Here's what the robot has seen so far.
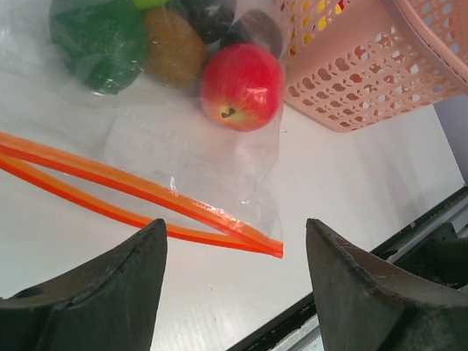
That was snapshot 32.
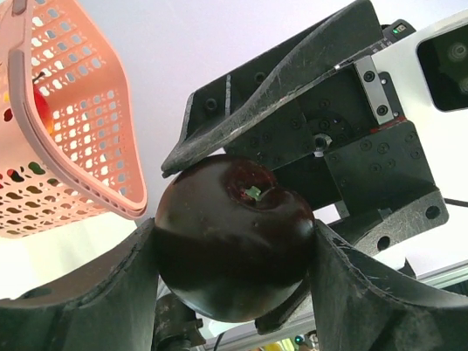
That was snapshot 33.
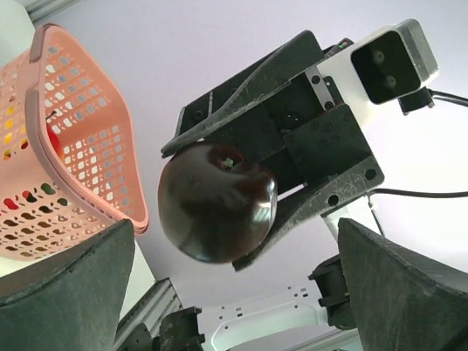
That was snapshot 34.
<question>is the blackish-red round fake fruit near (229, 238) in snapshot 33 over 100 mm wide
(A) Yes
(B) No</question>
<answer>(B)</answer>
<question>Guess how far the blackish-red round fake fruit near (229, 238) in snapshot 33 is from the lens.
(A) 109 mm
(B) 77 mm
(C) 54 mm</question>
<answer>(A)</answer>
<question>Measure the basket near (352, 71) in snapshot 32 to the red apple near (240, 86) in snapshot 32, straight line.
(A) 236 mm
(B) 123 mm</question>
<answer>(B)</answer>
